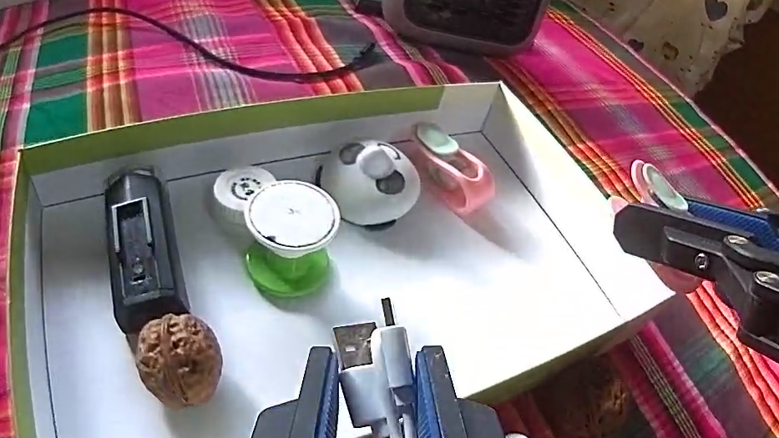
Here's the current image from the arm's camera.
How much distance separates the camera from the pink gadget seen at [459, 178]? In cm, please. around 22.9 cm
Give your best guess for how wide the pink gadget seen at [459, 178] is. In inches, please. around 1.0 in
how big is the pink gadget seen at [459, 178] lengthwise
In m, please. around 0.047 m
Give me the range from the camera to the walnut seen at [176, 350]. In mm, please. around 146 mm
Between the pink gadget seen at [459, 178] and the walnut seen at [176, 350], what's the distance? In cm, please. around 14.2 cm
